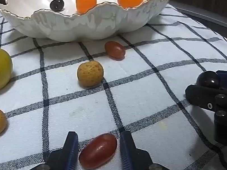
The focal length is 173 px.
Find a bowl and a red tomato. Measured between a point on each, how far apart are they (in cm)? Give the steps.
Bowl: at (72, 28), depth ≈ 17.7 cm
Red tomato: at (98, 151), depth ≈ 11.0 cm
Offset in the image plane ≈ 11.2 cm
Depth offset = 17.7 - 11.0 = 6.7 cm
Straight-line distance = √(offset in the image plane² + depth offset²) = √(11.2² + 6.7²) = 13.1 cm
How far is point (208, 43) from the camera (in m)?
0.214
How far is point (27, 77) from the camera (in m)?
0.187
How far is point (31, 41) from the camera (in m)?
0.245
